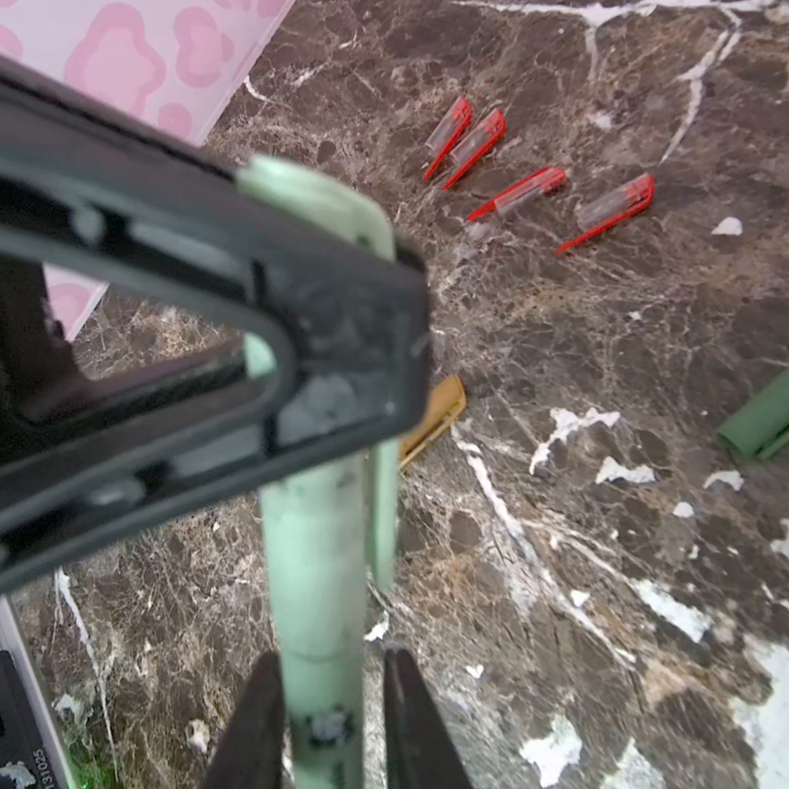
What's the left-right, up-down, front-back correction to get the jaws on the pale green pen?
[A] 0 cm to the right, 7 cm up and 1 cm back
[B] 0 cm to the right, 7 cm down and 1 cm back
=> A
